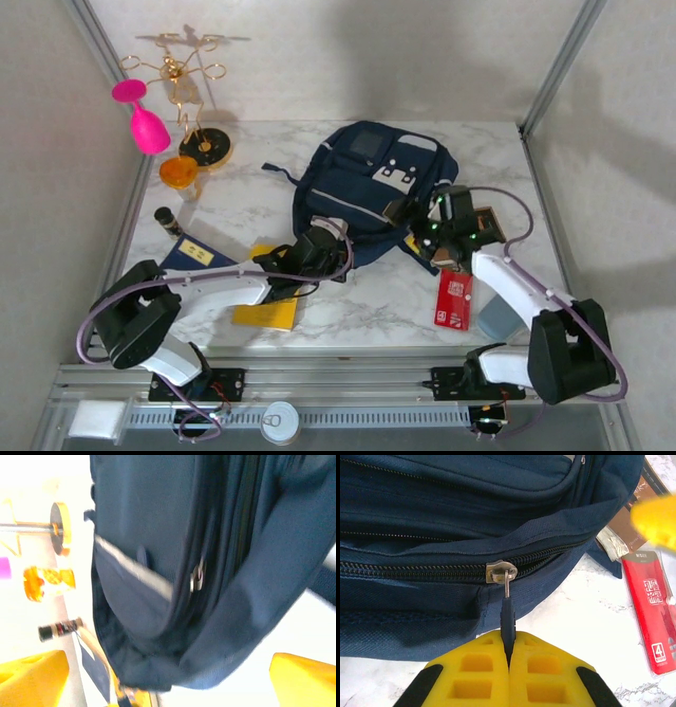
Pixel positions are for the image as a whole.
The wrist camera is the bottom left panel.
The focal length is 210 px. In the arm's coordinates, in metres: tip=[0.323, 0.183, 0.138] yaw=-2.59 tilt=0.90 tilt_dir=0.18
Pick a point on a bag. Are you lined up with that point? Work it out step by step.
Bag: at (157, 560)
Going straight down, the gripper lands at: (283, 611)
Error right in the image ≈ -0.071 m
Error up in the image ≈ 0.043 m
Image right, in the arm's axes = (cos(yaw), sin(yaw)) = (cos(-2.59), sin(-2.59)) = (-0.852, -0.524)
Image up, in the arm's axes = (-sin(yaw), cos(yaw)) = (0.524, -0.852)
Move = error right × image right + error up × image up = -0.071 × (-0.852, -0.524) + 0.043 × (0.524, -0.852) = (0.083, 0.001) m
Goal = tip + move = (0.323, 0.183) + (0.083, 0.001) = (0.406, 0.184) m
Length of the move = √(0.083² + 0.001²) = 0.083 m
Lined up (within 0.02 m)? 0.083 ≥ 0.02, so no
